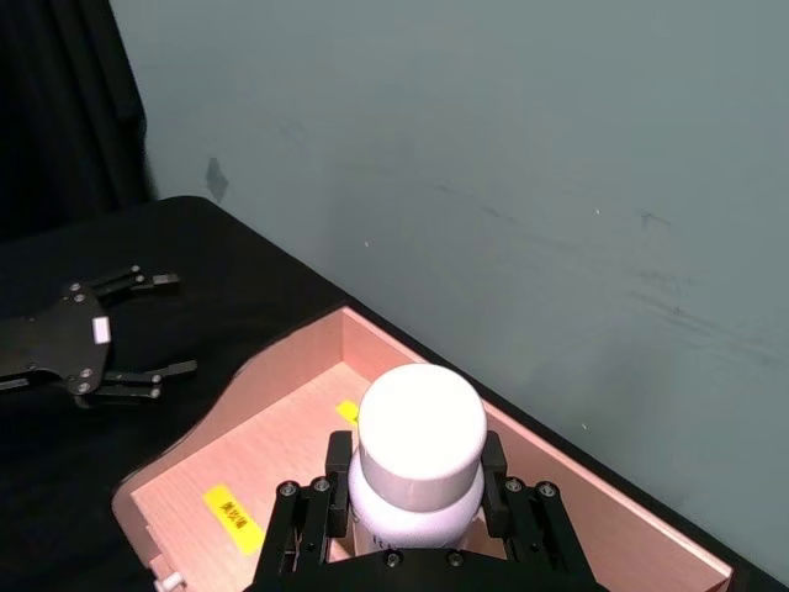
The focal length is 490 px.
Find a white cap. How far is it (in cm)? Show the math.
Location: (423, 426)
Opposite edges: (422, 364), (422, 511)
Apparent size = 511 - 364 = 147 px
Real size ≈ 3.9 cm
Distance from the camera = focal length × real size / apparent size = 490 × 3.9 / 147 = 13.0 cm
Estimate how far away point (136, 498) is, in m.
0.288
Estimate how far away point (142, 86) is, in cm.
80.1
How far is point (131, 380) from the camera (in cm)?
31.9
